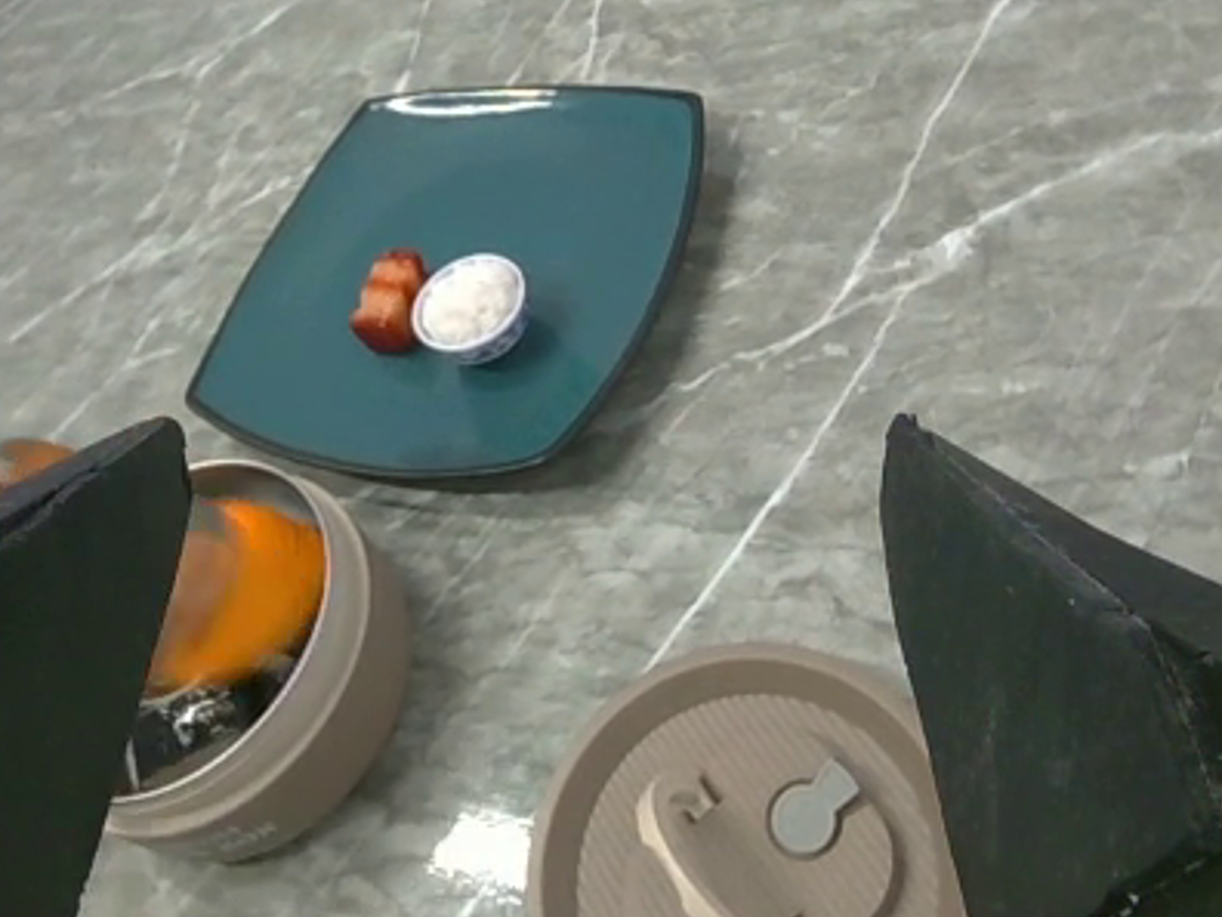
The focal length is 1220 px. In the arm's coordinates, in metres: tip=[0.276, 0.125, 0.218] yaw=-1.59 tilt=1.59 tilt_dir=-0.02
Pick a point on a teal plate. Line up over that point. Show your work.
Teal plate: pixel (569, 183)
Going straight down, the gripper lands at: (856, 885)
Error right in the picture ≈ -0.074 m
Error up in the picture ≈ 0.265 m
Picture right, in the arm's axes = (cos(yaw), sin(yaw)) = (cos(-1.59), sin(-1.59)) = (-0.019, -1.000)
Picture up, in the arm's axes = (-sin(yaw), cos(yaw)) = (1.000, -0.019)
Move = error right * picture right + error up * picture up = -0.074 * (-0.019, -1.000) + 0.265 * (1.000, -0.019) = (0.266, 0.069) m
Goal = tip + move = (0.276, 0.125) + (0.266, 0.069) = (0.542, 0.194) m
Distance to move = sqrt(0.266^2 + 0.069^2) = 0.275 m
Lined up already (within 0.02 m)? 0.275 >= 0.02, so no
